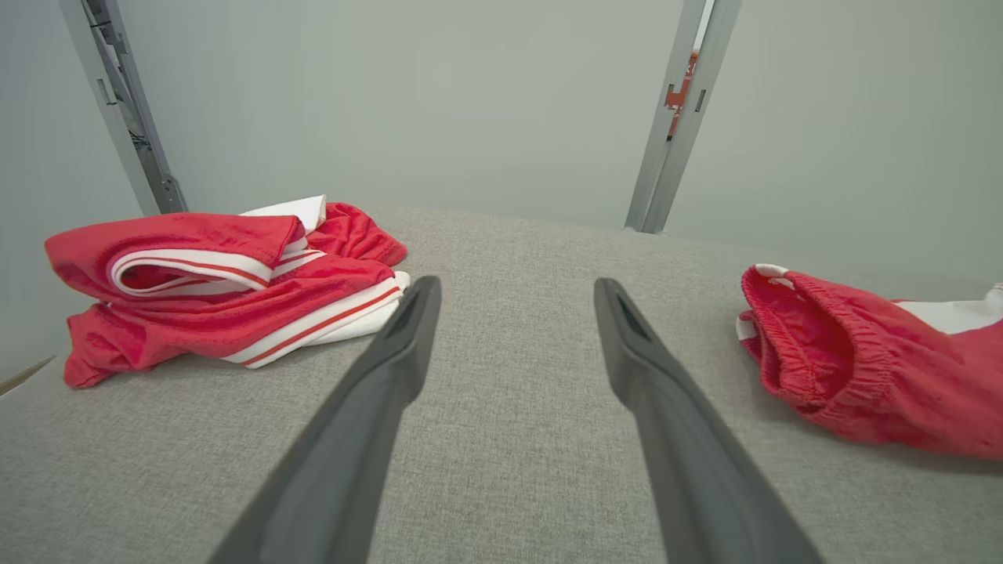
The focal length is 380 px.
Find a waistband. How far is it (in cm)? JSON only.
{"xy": [823, 353], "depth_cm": 21.6}
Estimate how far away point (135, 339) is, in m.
0.217
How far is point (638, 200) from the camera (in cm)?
71.3
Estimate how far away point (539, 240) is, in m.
0.393
